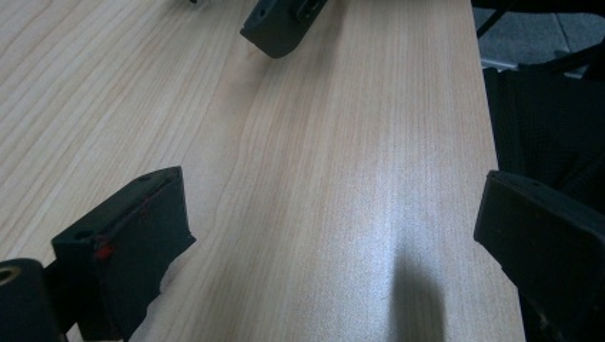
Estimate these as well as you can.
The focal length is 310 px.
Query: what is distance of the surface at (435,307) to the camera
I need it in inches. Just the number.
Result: 4.1
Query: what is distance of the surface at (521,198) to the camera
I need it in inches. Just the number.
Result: 3.0
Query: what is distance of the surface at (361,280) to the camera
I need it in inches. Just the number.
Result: 4.3
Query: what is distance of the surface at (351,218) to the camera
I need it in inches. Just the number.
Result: 4.8
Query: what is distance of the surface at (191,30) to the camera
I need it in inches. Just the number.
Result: 6.9
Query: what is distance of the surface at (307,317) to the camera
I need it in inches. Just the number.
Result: 4.0
